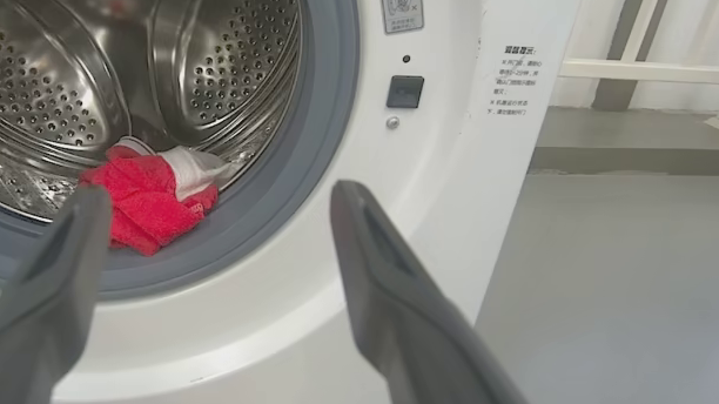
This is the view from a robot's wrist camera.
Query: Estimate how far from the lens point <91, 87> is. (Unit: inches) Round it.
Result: 26
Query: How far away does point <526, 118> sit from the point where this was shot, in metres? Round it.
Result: 0.41
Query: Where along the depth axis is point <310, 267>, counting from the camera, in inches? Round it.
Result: 17
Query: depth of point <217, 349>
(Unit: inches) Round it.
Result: 18
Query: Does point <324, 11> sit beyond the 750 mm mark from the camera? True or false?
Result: false
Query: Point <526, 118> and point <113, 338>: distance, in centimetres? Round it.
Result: 34
